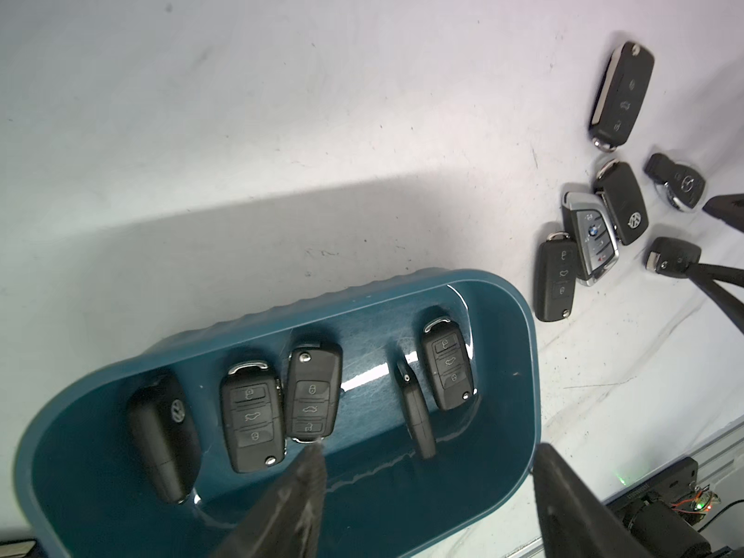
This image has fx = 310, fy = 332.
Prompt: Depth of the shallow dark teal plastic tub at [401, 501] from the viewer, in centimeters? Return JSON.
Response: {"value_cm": 21.7}

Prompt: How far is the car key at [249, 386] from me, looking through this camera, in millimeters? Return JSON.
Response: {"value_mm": 183}

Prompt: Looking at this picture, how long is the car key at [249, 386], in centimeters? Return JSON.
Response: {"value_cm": 6.5}

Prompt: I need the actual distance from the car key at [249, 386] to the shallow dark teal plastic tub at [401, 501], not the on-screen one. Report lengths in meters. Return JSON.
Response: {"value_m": 0.126}

